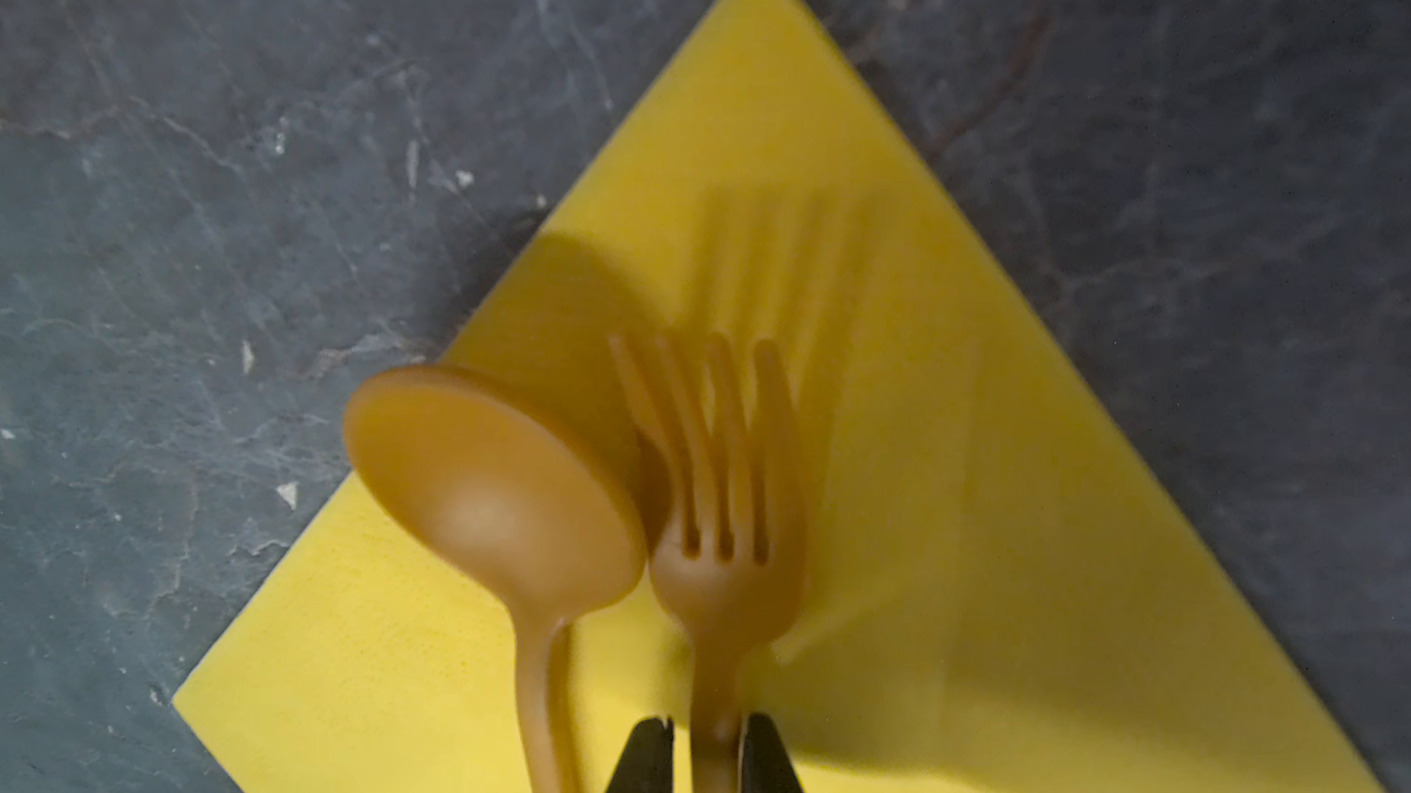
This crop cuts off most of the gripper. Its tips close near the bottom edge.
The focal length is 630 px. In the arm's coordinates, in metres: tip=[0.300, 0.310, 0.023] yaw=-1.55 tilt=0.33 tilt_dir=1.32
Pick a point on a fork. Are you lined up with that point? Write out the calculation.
Fork: at (724, 549)
Going straight down, the gripper lands at: (700, 762)
Gap right in the picture: about 0.003 m
Gap up in the picture: about 0.035 m
Picture right, in the arm's axes = (cos(yaw), sin(yaw)) = (cos(-1.55), sin(-1.55)) = (0.021, -1.000)
Picture up, in the arm's axes = (-sin(yaw), cos(yaw)) = (1.000, 0.021)
Move = gap right * picture right + gap up * picture up = 0.003 * (0.021, -1.000) + 0.035 * (1.000, 0.021) = (0.035, -0.002) m
Goal = tip + move = (0.300, 0.310) + (0.035, -0.002) = (0.335, 0.308) m
Length of the move = sqrt(0.035^2 + (-0.002)^2) = 0.035 m
Lined up (within 0.02 m)? 0.035 >= 0.02, so no
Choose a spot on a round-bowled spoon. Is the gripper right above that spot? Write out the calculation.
Round-bowled spoon: at (495, 500)
Going straight down, the gripper lands at: (700, 762)
Gap right in the picture: about -0.025 m
Gap up in the picture: about 0.042 m
Picture right, in the arm's axes = (cos(yaw), sin(yaw)) = (cos(-1.55), sin(-1.55)) = (0.021, -1.000)
Picture up, in the arm's axes = (-sin(yaw), cos(yaw)) = (1.000, 0.021)
Move = gap right * picture right + gap up * picture up = -0.025 * (0.021, -1.000) + 0.042 * (1.000, 0.021) = (0.041, 0.026) m
Goal = tip + move = (0.300, 0.310) + (0.041, 0.026) = (0.341, 0.336) m
Length of the move = sqrt(0.041^2 + 0.026^2) = 0.049 m
Lined up (within 0.02 m)? 0.049 >= 0.02, so no
